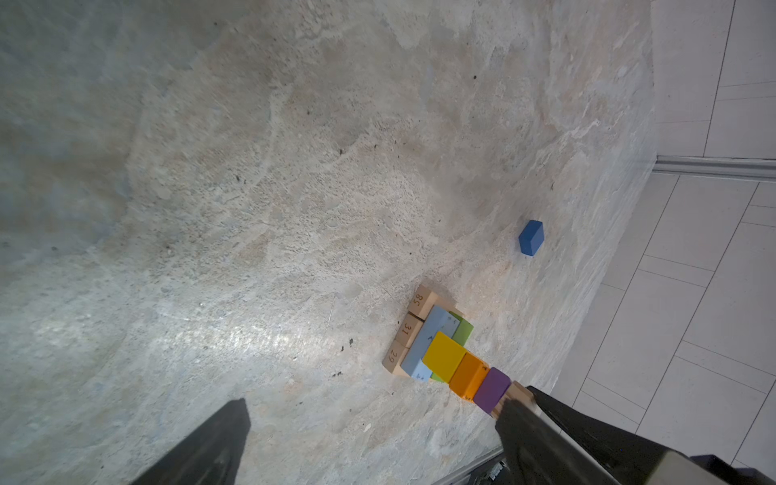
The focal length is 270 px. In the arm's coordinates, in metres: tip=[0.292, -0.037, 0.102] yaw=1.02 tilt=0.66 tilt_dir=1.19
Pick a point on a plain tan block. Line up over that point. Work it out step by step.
Plain tan block: at (397, 352)
Spot straight below the gripper: (274, 302)
Gap right in the picture ≈ 0.095 m
Gap up in the picture ≈ -0.076 m
Picture right, in the arm's axes = (cos(yaw), sin(yaw)) = (cos(1.02), sin(1.02)) = (0.523, 0.852)
Picture up, in the arm's axes = (-sin(yaw), cos(yaw)) = (-0.852, 0.523)
Move = gap right × picture right + gap up × picture up = 0.095 × (0.523, 0.852) + (-0.076) × (-0.852, 0.523) = (0.114, 0.041) m
Goal = tip + move = (0.292, -0.037) + (0.114, 0.041) = (0.406, 0.004) m
Length of the move = √(0.114² + 0.041²) = 0.121 m
Lined up before the move (within 0.02 m)? 0.121 ≥ 0.02, so no
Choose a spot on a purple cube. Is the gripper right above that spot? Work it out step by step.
Purple cube: at (497, 381)
Spot straight below the gripper: (274, 302)
Gap right in the picture ≈ 0.128 m
Gap up in the picture ≈ -0.071 m
Picture right, in the arm's axes = (cos(yaw), sin(yaw)) = (cos(1.02), sin(1.02)) = (0.523, 0.852)
Picture up, in the arm's axes = (-sin(yaw), cos(yaw)) = (-0.852, 0.523)
Move = gap right × picture right + gap up × picture up = 0.128 × (0.523, 0.852) + (-0.071) × (-0.852, 0.523) = (0.127, 0.072) m
Goal = tip + move = (0.292, -0.037) + (0.127, 0.072) = (0.419, 0.035) m
Length of the move = √(0.127² + 0.072²) = 0.146 m
Lined up (within 0.02 m)? 0.146 ≥ 0.02, so no
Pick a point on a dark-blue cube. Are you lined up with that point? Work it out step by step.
Dark-blue cube: at (532, 236)
Spot straight below the gripper: (274, 302)
Gap right in the picture ≈ 0.304 m
Gap up in the picture ≈ -0.012 m (as if seen from straight overhead; perspective puts the point's pixel above the landing spot)
Picture right, in the arm's axes = (cos(yaw), sin(yaw)) = (cos(1.02), sin(1.02)) = (0.523, 0.852)
Picture up, in the arm's axes = (-sin(yaw), cos(yaw)) = (-0.852, 0.523)
Move = gap right × picture right + gap up × picture up = 0.304 × (0.523, 0.852) + (-0.012) × (-0.852, 0.523) = (0.169, 0.253) m
Goal = tip + move = (0.292, -0.037) + (0.169, 0.253) = (0.461, 0.216) m
Length of the move = √(0.169² + 0.253²) = 0.304 m
Lined up (within 0.02 m)? 0.304 ≥ 0.02, so no
